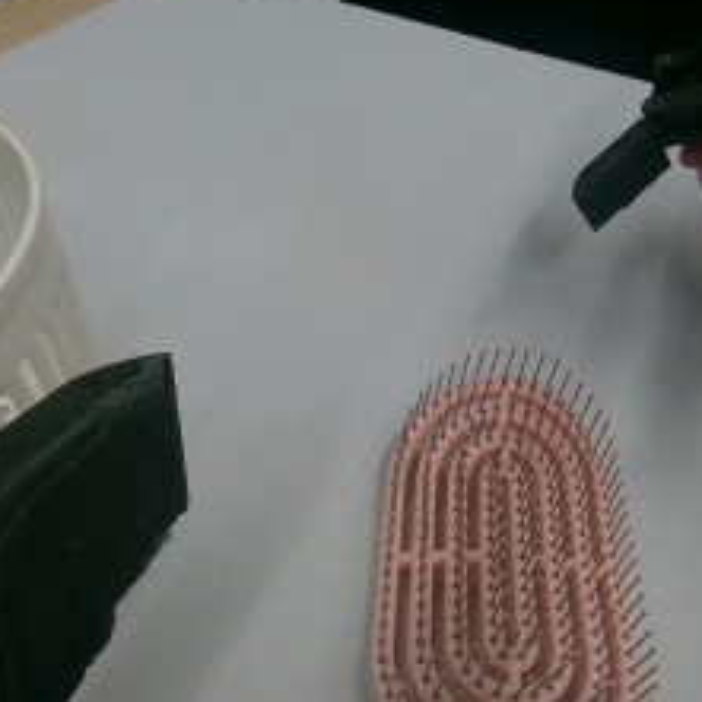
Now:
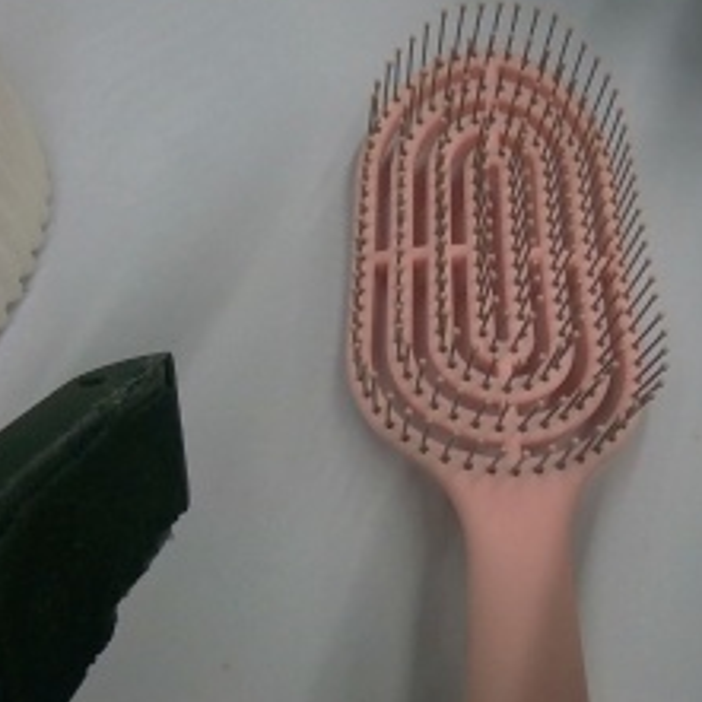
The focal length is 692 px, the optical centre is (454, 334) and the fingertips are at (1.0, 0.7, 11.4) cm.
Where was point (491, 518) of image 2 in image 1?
out of view
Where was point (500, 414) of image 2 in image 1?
out of view
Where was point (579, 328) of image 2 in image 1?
[579, 642]
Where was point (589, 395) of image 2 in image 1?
out of view
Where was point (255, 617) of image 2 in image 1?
out of view
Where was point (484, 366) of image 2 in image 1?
[496, 673]
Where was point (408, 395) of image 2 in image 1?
[426, 699]
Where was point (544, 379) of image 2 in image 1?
[548, 688]
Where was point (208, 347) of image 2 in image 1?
[245, 631]
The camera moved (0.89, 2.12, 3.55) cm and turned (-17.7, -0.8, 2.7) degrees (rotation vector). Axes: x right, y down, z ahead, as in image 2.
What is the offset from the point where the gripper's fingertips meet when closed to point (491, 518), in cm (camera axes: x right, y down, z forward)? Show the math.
Match in image 1: out of view, so can't triangulate
Estimated depth ≈ 13.6 cm
Right of the camera = (x - centre x) * depth / focal length = (491 - 454) * 13.6 / 692 = 0.7 cm
Down from the camera = (y - centre y) * depth / focal length = (518 - 334) * 13.6 / 692 = 3.6 cm
Offset = (right, down, depth) - fingertips = (0.7, 3.6, 13.6) - (1.0, 0.7, 11.4) = (-0.3, 2.9, 2.2) cm
Between the fingers? no
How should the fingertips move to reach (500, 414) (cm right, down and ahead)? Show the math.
Match in image 1: out of view, so can't triangulate
Estimated depth ≈ 14.9 cm
Right of the camera = (x - centre x) * depth / focal length = (500 - 454) * 14.9 / 692 = 1.0 cm
Down from the camera = (y - centre y) * depth / focal length = (414 - 334) * 14.9 / 692 = 1.7 cm
Offset = (right, down, depth) - fingertips = (1.0, 1.7, 14.9) - (1.0, 0.7, 11.4) = (0.0, 1.0, 3.5) cm
Between the fingers? no
